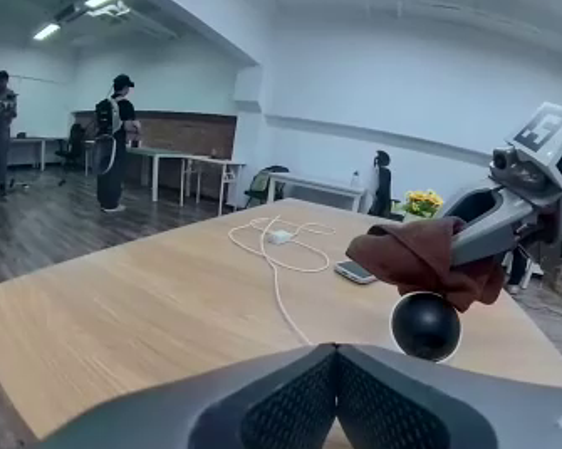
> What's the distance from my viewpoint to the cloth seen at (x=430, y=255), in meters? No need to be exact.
0.19 m or so.
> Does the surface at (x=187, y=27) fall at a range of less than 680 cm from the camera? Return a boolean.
true
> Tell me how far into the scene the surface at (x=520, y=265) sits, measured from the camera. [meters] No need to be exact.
Somewhere near 2.07 m.
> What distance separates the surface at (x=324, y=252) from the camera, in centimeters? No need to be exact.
60 cm, roughly.
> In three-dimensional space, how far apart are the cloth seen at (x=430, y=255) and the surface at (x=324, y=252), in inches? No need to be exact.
Best guess: 16 in.
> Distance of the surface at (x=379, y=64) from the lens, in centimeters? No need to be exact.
266 cm or so.
